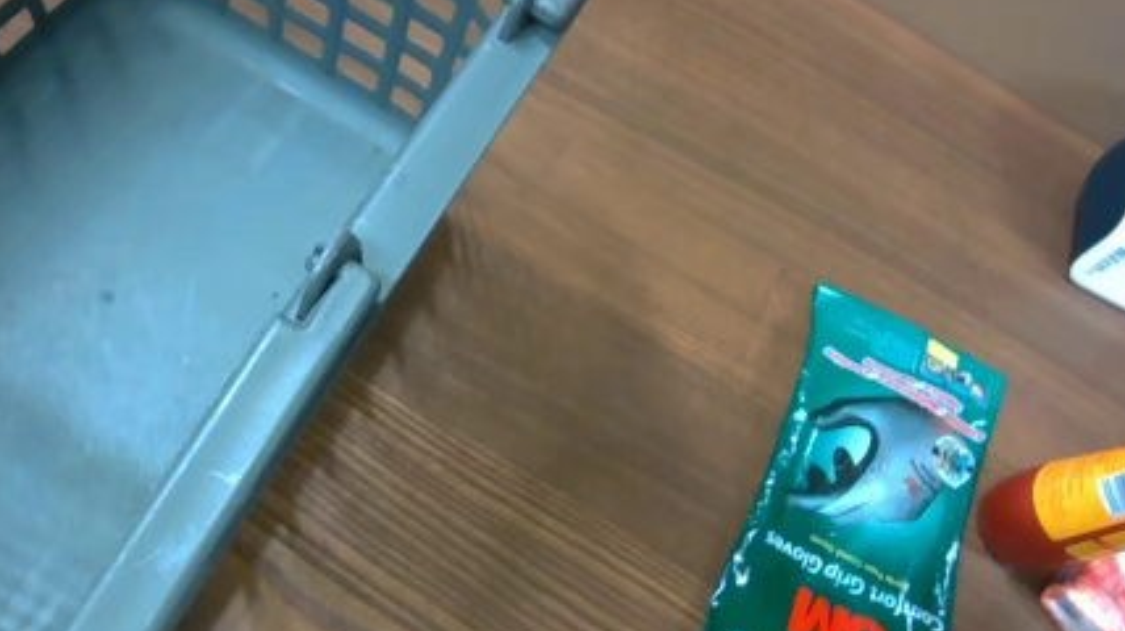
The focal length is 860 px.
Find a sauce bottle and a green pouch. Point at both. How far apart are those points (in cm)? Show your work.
Sauce bottle: pixel (1092, 506), depth: about 46.0 cm
Green pouch: pixel (837, 592), depth: about 47.3 cm
Gap across the image: about 14.3 cm
Depth gap = 47.3 - 46.0 = 1.3 cm
Straight-line distance = sqrt(gap across the image^2 + depth gap^2) = sqrt(14.3^2 + 1.3^2) = 14.4 cm
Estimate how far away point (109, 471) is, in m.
0.40
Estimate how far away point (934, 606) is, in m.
0.48
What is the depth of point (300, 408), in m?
0.16
